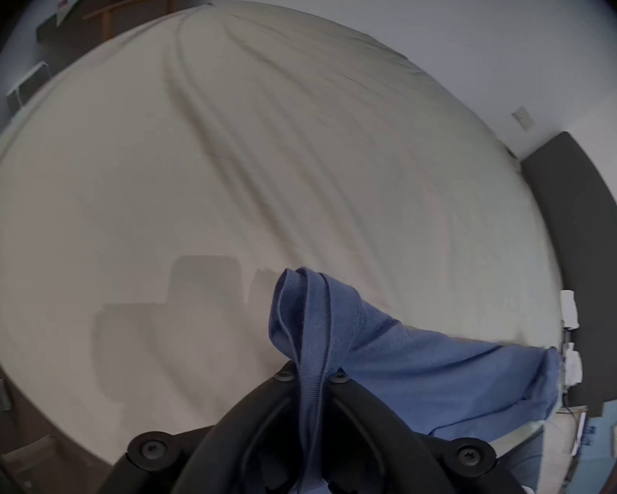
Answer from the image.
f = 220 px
Q: What's the distance from my viewpoint to the shirt at pixel (405,369), in cm? Round it.
A: Around 16 cm.
Q: If you measured from the camera, would the spot at (396,253) or the spot at (229,193) be closer?
A: The spot at (229,193).
Q: Judge whether the spot at (185,127) lies more than 13 cm away from the camera. Reply YES or NO.
A: YES.
Q: What's farther from the viewpoint: the spot at (127,235) or the spot at (368,167)?
A: The spot at (368,167).
Q: Report the depth value at the spot at (488,363). Report lengths in cm. Round it.
A: Around 19 cm.
Q: Please tell me the depth of the spot at (326,269) as seen from the camera. Report lengths in cm. Round it.
A: Around 17 cm.
